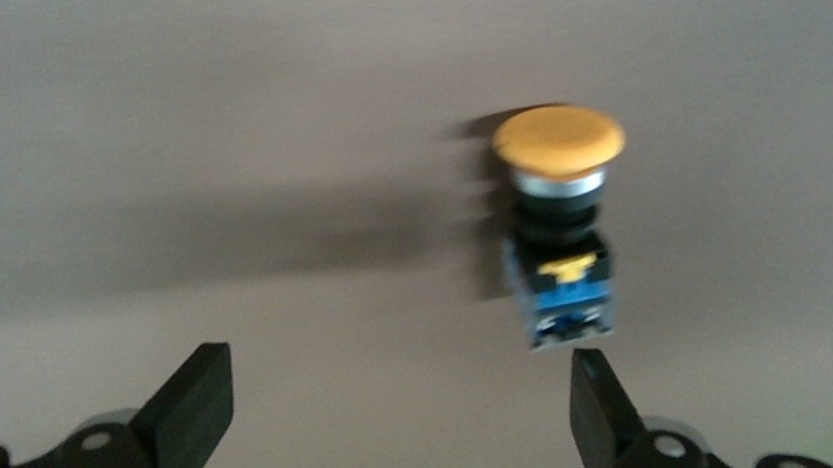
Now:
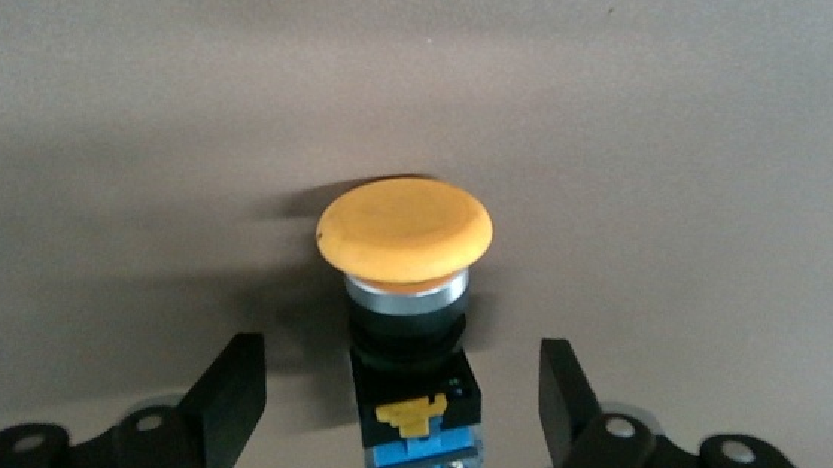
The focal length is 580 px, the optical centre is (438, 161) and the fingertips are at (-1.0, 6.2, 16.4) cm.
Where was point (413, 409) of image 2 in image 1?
[565, 264]
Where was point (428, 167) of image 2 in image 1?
[569, 96]
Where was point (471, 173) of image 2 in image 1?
[599, 101]
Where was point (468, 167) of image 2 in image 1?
[597, 96]
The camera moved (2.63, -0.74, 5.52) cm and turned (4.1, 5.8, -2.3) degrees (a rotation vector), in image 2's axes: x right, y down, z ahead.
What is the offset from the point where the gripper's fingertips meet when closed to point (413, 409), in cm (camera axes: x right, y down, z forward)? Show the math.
Same point in image 1: (565, 264)
Lens distortion: small
Corrected for the turn = (565, 264) rotated by (-4.1, -5.8, 2.3) degrees = (501, 309)
Disparity in y = 309 - 409 = -100 px
Pixels from centre = 309 - 161 = 148 px
Depth = (focal length * move down - pixels from centre * move ahead) / disparity = (580 * (-0.74) - 148 * 5.52) / (-100) = (-429.2 - 816.96) / (-100) = -1246.16 / (-100) = 12.5 cm
Right of the camera = (x - centre x) * depth / focal length = (413 - 438) * 12.5 / 580 = -0.5 cm
Down from the camera = (y - centre y) * depth / focal length = (409 - 161) * 12.5 / 580 = 5.3 cm
Offset = (right, down, depth) - fingertips = (-0.5, 5.3, 12.5) - (-1.0, 6.2, 16.4) = (0.5, -0.9, -3.9) cm
Is that point where the fingertips would close? maybe
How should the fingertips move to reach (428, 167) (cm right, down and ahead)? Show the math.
Same point in image 1: (569, 96)
Lens distortion: small
Corrected for the turn = (569, 96) rotated by (-4.1, -5.8, 2.3) degrees = (510, 143)
Disparity in x = 510 - 428 = 82 px
Pixels from centre = 510 - 438 = 72 px
Depth = (focal length * move right - pixels from centre * move ahead) / disparity = (580 * 2.63 - 72 * 5.52) / 82 = (1525.4 - 397.44) / 82 = 1127.96 / 82 = 13.8 cm
Right of the camera = (x - centre x) * depth / focal length = (428 - 438) * 13.8 / 580 = -0.2 cm
Down from the camera = (y - centre y) * depth / focal length = (167 - 161) * 13.8 / 580 = 0.1 cm
Offset = (right, down, depth) - fingertips = (-0.2, 0.1, 13.8) - (-1.0, 6.2, 16.4) = (0.8, -6.1, -2.6) cm
Is that point where the fingertips would close? no
